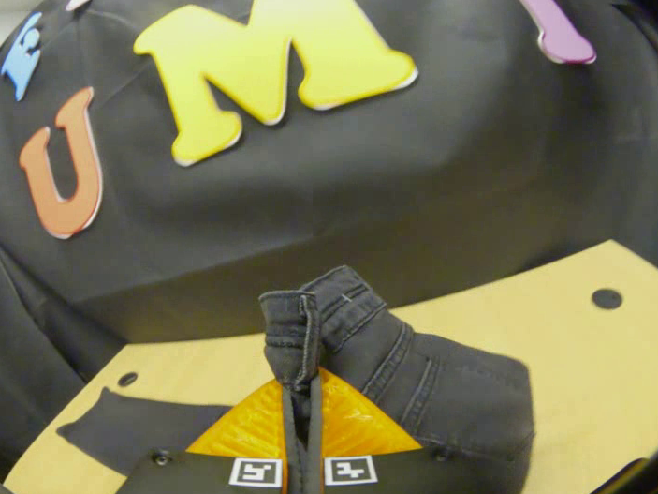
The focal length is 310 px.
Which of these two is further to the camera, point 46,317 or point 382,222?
point 46,317

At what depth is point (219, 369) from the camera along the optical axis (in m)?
0.449

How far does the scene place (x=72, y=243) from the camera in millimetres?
438

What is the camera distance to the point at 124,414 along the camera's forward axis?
33.7 cm

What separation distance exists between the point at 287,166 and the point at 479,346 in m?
0.367

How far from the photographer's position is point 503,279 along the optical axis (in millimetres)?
454

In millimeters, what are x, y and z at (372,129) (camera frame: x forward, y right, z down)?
(342, 57, -162)

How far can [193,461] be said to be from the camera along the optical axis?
58 mm

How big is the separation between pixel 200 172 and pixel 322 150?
17.6 centimetres

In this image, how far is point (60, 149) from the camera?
37.3 cm

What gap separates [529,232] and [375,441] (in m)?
0.455

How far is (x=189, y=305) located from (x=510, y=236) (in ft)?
1.834

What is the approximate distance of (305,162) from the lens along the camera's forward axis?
1.200 feet

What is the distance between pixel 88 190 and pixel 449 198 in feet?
1.947

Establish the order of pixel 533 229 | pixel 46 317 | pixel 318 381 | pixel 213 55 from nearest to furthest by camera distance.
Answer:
pixel 318 381 < pixel 213 55 < pixel 533 229 < pixel 46 317

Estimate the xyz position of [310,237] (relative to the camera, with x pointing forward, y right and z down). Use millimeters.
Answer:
(413, -26, -15)

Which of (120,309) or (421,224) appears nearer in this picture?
(421,224)

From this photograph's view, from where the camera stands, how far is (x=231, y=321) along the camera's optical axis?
511 mm

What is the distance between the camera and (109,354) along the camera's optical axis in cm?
56.4

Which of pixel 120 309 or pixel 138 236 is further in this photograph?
pixel 120 309

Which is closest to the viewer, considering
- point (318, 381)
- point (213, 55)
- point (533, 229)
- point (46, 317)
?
point (318, 381)

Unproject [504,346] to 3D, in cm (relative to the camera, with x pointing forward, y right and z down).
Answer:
(32.3, 23.1, 14.2)

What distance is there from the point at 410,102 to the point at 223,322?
50.6 cm
